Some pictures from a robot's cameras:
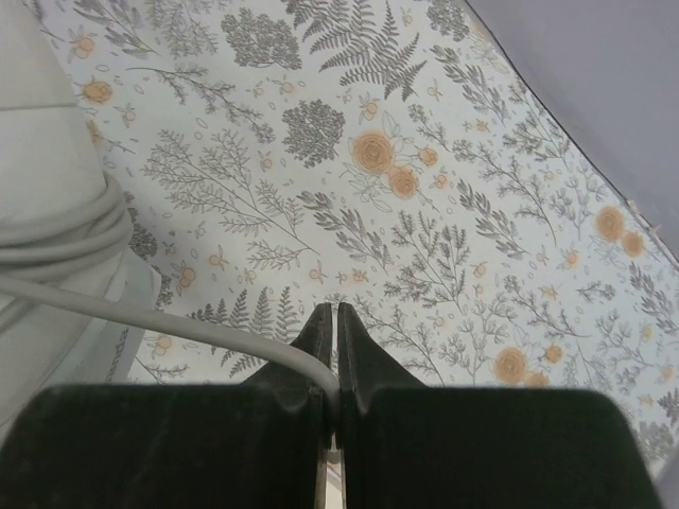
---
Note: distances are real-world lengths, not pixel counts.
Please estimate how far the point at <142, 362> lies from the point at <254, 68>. roughly 270 mm
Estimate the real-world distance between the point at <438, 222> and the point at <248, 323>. roughly 207 mm
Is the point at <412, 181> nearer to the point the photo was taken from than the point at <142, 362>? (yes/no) no
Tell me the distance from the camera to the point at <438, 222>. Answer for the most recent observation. roughly 414 mm
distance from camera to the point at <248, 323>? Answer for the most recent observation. roughly 366 mm
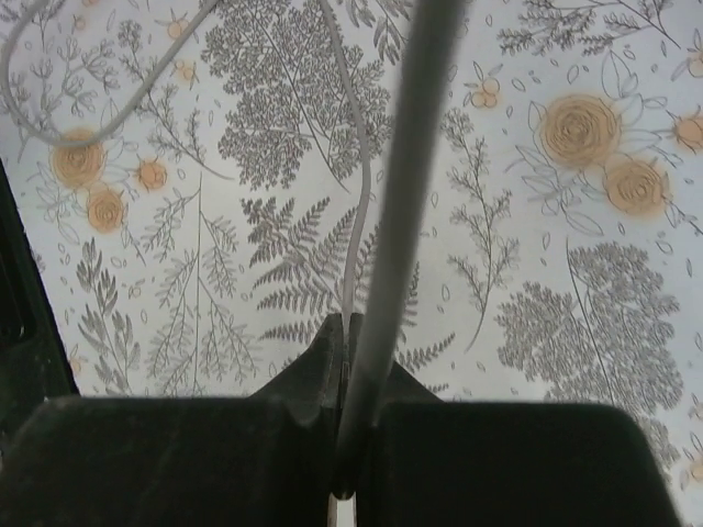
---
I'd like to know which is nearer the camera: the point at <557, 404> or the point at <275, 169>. the point at <557, 404>
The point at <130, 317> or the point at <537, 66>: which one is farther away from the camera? the point at <130, 317>
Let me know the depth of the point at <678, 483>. roughly 213 mm
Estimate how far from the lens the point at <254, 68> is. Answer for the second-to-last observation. roughly 368 mm
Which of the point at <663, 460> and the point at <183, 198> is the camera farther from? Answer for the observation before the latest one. the point at <663, 460>
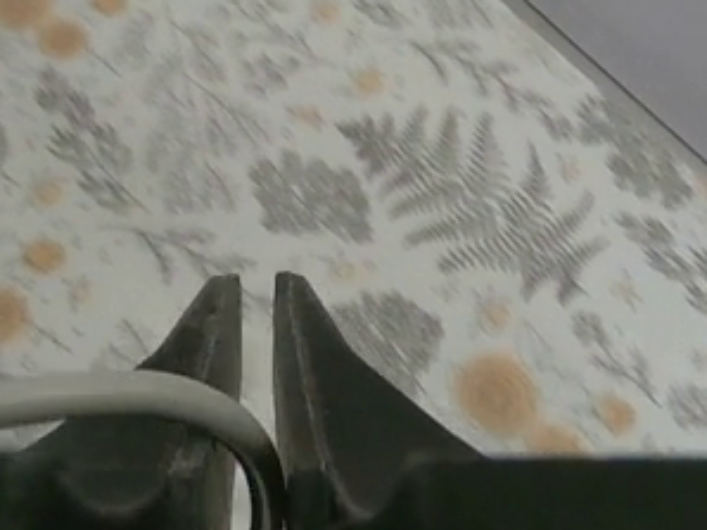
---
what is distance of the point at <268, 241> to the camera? roughly 494 mm
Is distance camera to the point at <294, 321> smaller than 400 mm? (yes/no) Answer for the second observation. yes
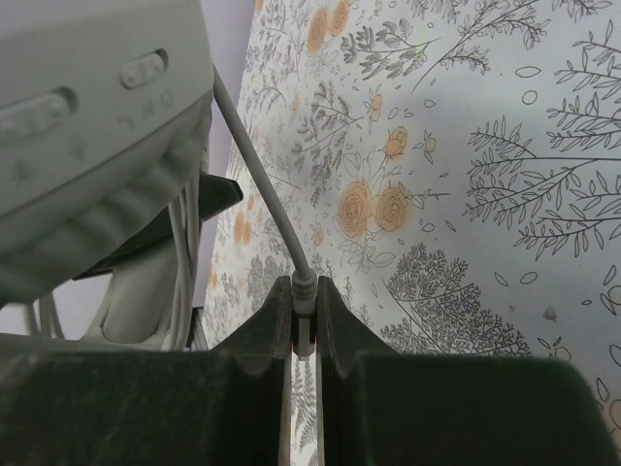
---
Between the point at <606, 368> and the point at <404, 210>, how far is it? roughly 119 mm
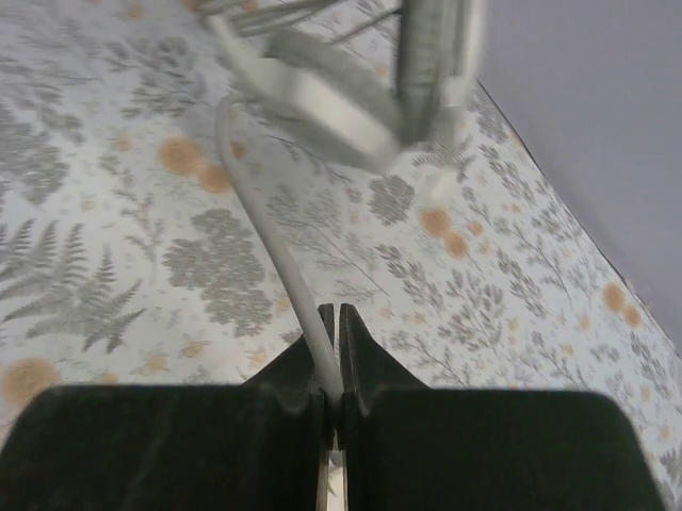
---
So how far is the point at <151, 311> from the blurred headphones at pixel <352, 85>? roughly 273 mm
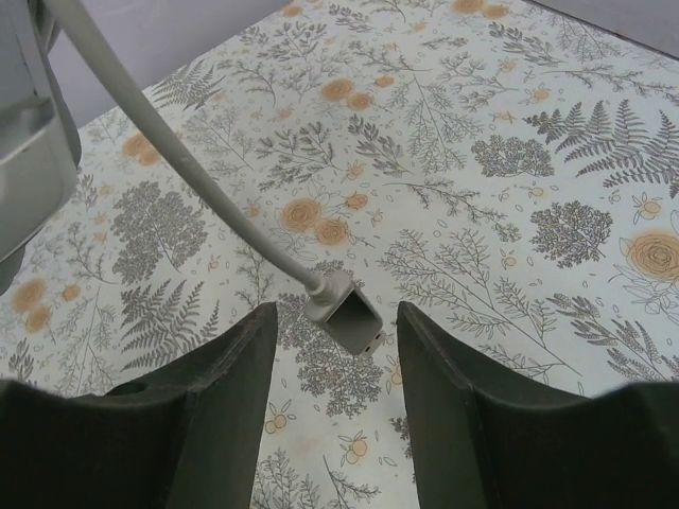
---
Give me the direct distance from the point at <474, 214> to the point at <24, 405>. roughly 349 mm
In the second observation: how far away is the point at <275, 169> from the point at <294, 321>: roughly 90 mm
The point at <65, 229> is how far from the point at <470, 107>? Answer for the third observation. roughly 240 mm
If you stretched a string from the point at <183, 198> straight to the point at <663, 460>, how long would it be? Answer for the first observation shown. roughly 610 mm
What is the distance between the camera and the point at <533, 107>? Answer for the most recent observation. roughly 397 mm
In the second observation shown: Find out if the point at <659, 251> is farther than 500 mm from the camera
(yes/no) no
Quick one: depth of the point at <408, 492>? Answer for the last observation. roughly 257 mm
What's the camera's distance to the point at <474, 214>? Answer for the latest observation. roughly 351 mm
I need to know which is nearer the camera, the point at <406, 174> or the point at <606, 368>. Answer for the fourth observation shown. the point at <606, 368>
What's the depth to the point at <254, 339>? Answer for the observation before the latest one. roughly 410 mm
